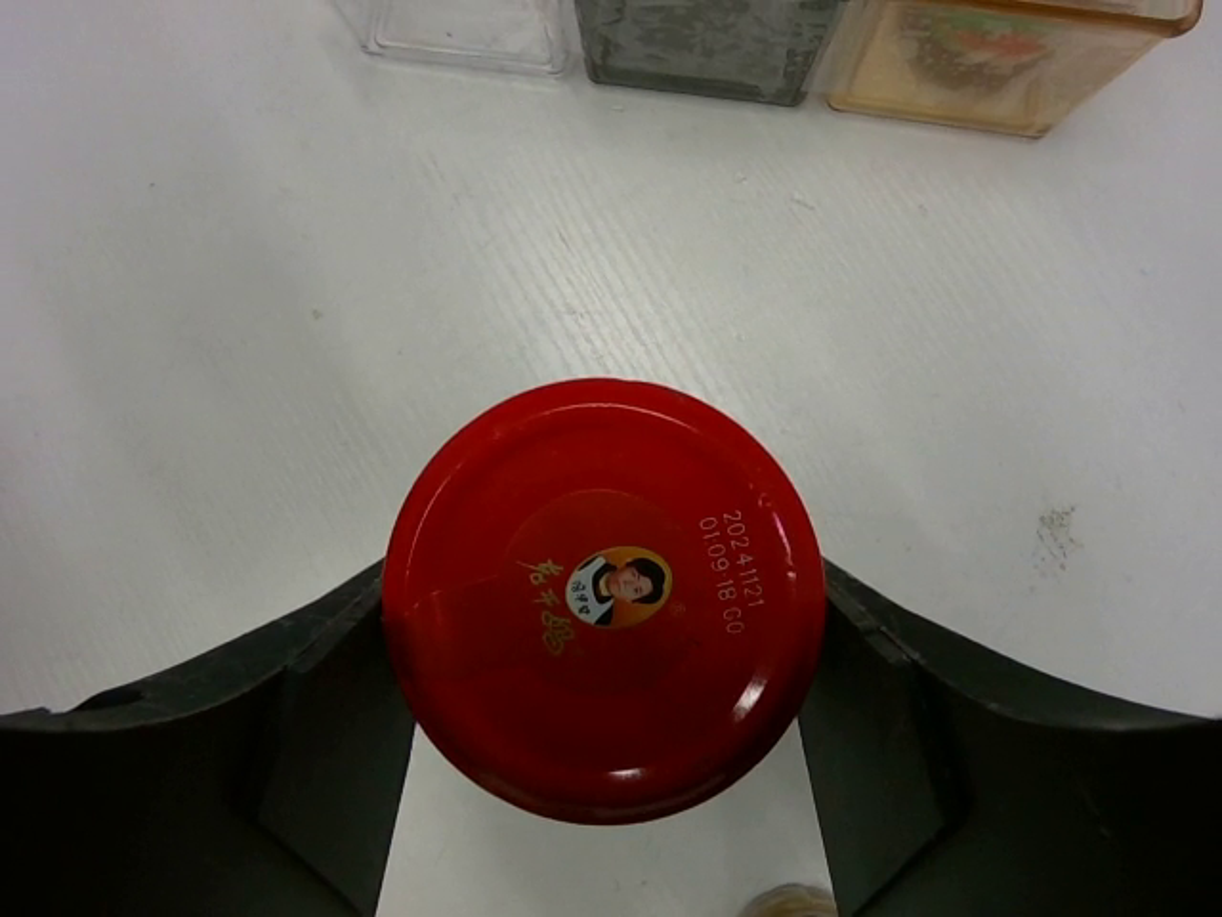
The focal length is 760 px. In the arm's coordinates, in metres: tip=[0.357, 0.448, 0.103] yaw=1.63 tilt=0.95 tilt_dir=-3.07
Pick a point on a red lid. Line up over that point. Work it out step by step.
Red lid: pixel (606, 595)
Spot straight below the gripper: (604, 561)
Offset right in the picture ≈ 0.002 m
Offset up in the picture ≈ -0.003 m
Picture right, in the arm's axes = (cos(yaw), sin(yaw)) = (cos(1.63), sin(1.63)) = (-0.059, 0.998)
Picture up, in the arm's axes = (-sin(yaw), cos(yaw)) = (-0.998, -0.059)
Move = offset right × picture right + offset up × picture up = 0.002 × (-0.059, 0.998) + (-0.003) × (-0.998, -0.059) = (0.003, 0.002) m
Target = tip + move = (0.357, 0.448) + (0.003, 0.002) = (0.360, 0.450) m
Distance to move = √(0.003² + 0.002²) = 0.004 m
Lined up before the move (within 0.02 m)? 0.004 < 0.02, so yes
